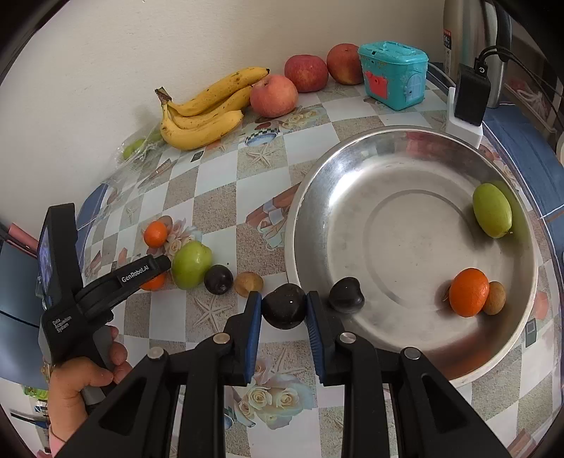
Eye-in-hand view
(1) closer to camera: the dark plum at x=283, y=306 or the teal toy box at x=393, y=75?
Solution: the dark plum
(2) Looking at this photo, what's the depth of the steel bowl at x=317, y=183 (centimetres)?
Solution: 18.6 centimetres
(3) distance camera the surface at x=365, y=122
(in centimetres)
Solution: 23.4 centimetres
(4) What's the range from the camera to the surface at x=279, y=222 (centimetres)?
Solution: 21.5 centimetres
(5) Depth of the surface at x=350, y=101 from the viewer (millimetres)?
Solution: 260 millimetres
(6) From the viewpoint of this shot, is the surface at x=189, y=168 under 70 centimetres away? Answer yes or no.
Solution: yes
